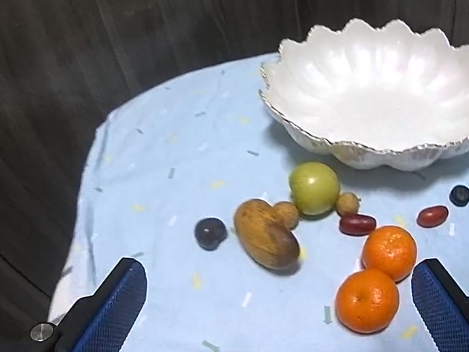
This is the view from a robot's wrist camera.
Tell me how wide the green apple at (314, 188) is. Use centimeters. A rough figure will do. ~5 centimeters
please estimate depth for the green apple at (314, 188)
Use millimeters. ~302 millimeters
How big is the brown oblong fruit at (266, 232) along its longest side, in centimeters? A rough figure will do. ~7 centimeters
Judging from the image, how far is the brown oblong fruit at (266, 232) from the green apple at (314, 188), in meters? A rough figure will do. ~0.07 meters
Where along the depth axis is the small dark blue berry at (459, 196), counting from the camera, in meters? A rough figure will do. ~0.30 meters
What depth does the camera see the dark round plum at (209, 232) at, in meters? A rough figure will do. ~0.30 meters
